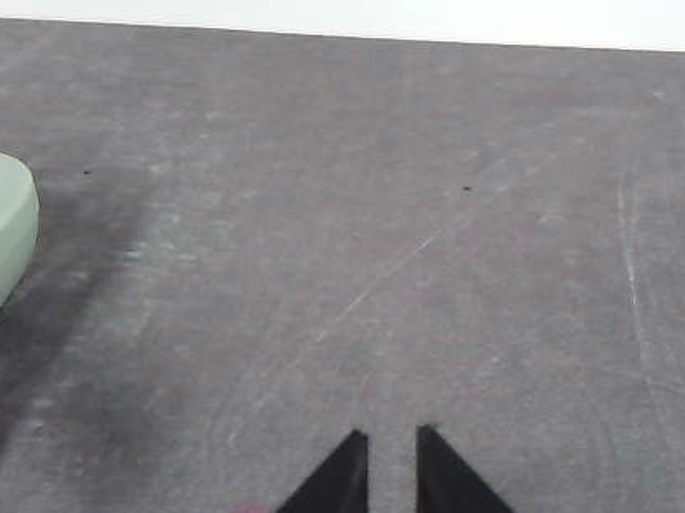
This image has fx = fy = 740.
Please estimate how far the spot at pixel column 394, row 148 lies from the spot at pixel column 316, row 464. Report lengths in m. Round it. Digits only.
=> 0.27
Please estimate how far the spot at pixel column 611, row 52 lies from the spot at pixel column 123, row 227. Report lengths in m. Round it. Digits only.
=> 0.49
Please estimate how far the spot at pixel column 667, row 111 lies from the spot at pixel column 558, row 229. Report lengths in m. Round it. Digits only.
=> 0.22
closer one? the spot at pixel column 394, row 148 / the spot at pixel column 316, row 464
=> spot at pixel column 316, row 464
Where along the depth axis is the spot at pixel column 611, row 52, counting from the camera? Report lengths in m. Round it. Digits only.
=> 0.68
The spot at pixel column 414, row 57 closer than 2m to the lens?
=> Yes
How much more remote from the camera is the spot at pixel column 667, row 111 than the spot at pixel column 123, row 227? Report lengths in m. Round it. Digits only.
=> 0.17
